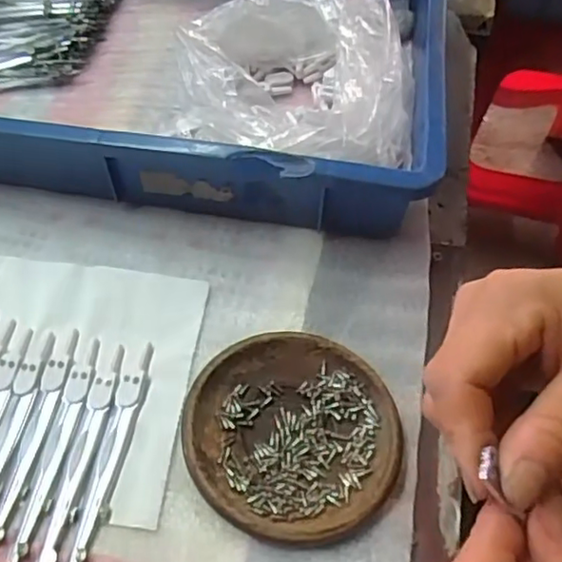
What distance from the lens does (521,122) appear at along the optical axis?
4.711 ft

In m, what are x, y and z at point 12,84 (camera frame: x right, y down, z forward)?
(-0.237, -0.173, 0.513)

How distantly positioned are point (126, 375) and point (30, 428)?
0.201ft

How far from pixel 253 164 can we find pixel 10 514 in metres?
0.241

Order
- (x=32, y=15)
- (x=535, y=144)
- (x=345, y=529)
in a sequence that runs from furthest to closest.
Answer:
(x=535, y=144) > (x=32, y=15) > (x=345, y=529)

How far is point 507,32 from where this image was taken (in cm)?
81.7

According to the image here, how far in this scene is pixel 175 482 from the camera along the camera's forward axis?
342 millimetres

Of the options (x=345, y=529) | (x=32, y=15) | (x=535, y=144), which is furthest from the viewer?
(x=535, y=144)

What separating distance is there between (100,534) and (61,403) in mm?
76

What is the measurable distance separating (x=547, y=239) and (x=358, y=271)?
858 millimetres

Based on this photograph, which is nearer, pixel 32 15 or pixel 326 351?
pixel 326 351

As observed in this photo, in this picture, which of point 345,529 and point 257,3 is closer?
point 345,529

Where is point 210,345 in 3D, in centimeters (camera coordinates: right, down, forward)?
(-4.5, 3.9, 38.6)

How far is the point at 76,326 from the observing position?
38.8 centimetres

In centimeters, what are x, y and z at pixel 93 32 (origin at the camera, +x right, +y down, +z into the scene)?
(-17.5, -23.1, 54.4)

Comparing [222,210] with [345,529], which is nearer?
[345,529]

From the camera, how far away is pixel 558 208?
113.1cm

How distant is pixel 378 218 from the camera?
42.7 centimetres

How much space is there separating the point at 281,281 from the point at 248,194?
6.2cm

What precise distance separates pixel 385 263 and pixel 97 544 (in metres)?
0.241

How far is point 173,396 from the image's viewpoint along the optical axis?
0.366 meters

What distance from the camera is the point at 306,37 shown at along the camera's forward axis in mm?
505

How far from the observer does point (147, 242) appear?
16.88 inches
